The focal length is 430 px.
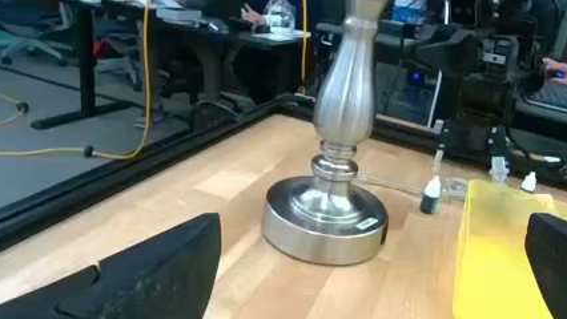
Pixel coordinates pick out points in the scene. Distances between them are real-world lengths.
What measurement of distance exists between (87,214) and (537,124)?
949 millimetres

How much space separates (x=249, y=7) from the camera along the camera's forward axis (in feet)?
7.888

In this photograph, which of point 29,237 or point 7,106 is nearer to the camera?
point 29,237

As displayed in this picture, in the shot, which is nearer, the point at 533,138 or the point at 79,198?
the point at 79,198

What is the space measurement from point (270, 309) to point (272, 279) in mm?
37

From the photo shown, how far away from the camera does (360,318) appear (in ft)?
1.141

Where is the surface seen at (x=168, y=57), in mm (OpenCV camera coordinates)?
(-688, -620, 2725)

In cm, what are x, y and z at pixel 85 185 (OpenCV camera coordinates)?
(-20.2, 2.7, 47.3)

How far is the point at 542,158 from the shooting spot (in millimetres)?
752

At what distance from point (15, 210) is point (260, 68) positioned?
2.423 m

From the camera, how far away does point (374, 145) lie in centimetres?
76.4

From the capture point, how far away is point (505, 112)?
0.635 m

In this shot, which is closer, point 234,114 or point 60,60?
point 234,114

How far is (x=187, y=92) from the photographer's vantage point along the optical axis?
9.025 feet

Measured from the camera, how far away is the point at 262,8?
2646 mm

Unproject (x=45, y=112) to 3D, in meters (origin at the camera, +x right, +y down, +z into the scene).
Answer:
(-1.507, -0.304, 2.963)

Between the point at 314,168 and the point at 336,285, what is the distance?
116 millimetres

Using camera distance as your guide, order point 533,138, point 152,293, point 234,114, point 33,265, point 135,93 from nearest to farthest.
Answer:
point 152,293, point 33,265, point 234,114, point 533,138, point 135,93

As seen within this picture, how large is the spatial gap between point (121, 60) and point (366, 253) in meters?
3.683

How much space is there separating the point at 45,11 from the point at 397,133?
3531mm

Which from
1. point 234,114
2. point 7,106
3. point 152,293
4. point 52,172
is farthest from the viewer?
point 7,106

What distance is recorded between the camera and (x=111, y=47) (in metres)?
3.620

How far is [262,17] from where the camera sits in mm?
2413
